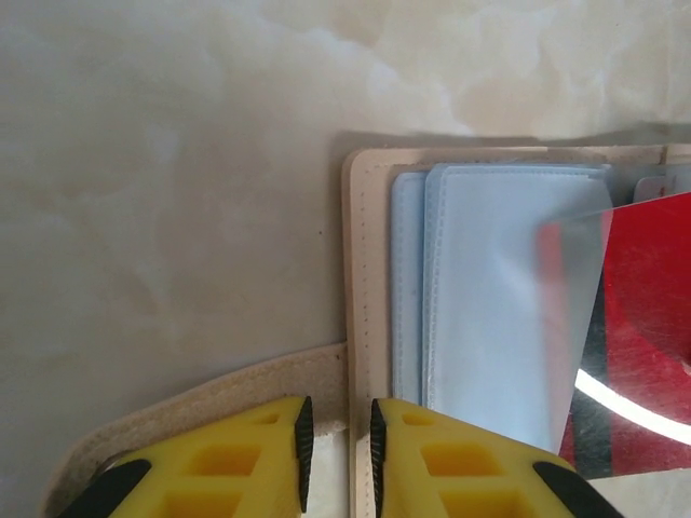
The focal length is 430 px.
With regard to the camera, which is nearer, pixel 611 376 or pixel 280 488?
pixel 280 488

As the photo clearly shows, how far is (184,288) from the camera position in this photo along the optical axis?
7.8cm

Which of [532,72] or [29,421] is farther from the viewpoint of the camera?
[532,72]

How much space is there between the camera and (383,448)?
80 millimetres

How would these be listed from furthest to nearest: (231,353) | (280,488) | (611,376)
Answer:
(611,376)
(231,353)
(280,488)

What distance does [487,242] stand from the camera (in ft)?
0.33

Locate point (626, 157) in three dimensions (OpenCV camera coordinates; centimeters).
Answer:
(8.4, -3.1, 12.3)

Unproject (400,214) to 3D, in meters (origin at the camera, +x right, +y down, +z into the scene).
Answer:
(0.013, -0.010, 0.091)

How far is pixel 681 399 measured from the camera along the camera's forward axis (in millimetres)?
124

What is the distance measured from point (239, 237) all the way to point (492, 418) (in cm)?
8.1

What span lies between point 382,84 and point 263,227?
0.04m

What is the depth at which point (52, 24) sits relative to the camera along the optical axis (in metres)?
0.06

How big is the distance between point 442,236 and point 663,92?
0.10 meters

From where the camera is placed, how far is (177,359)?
0.08m

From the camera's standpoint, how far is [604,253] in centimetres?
11.1

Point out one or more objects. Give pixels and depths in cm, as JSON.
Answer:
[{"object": "beige cover", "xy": [362, 270], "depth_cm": 9.2}, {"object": "red credit card", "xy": [648, 324], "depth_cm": 11.6}]

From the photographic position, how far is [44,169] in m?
0.07
